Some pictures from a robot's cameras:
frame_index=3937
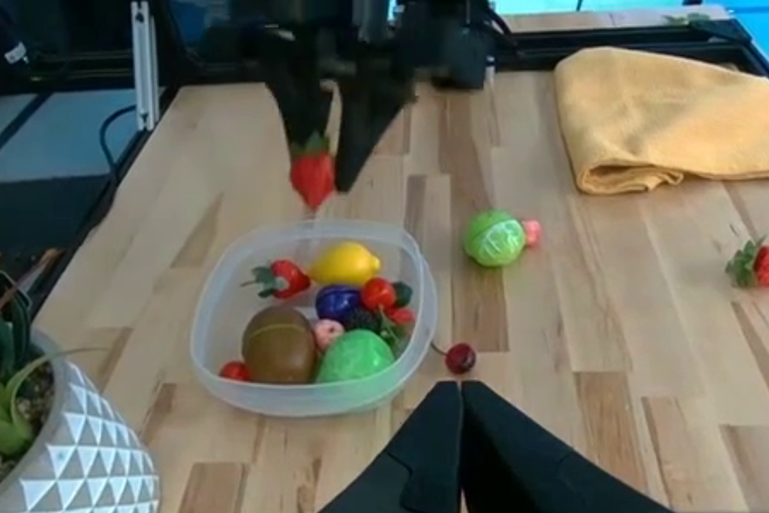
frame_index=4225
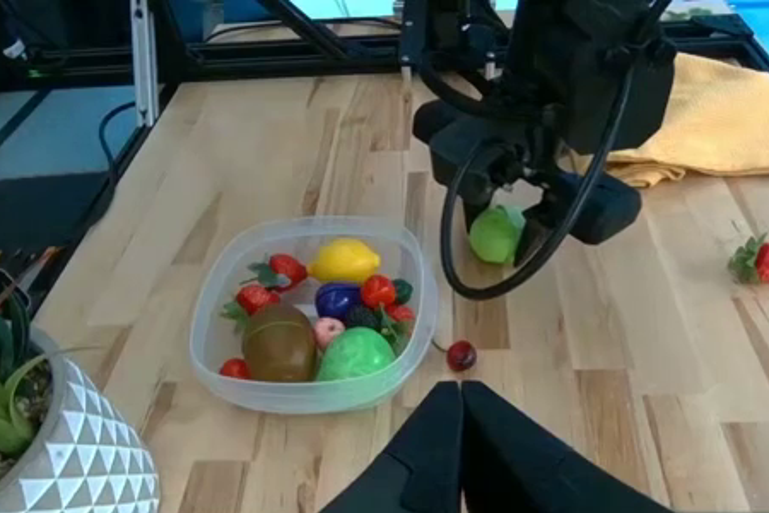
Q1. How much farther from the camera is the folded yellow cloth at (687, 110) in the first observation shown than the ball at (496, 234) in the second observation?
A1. 3.9in

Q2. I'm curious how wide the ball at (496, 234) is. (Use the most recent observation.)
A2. around 1.7in

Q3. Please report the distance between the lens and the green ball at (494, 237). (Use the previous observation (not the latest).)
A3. around 17.7in

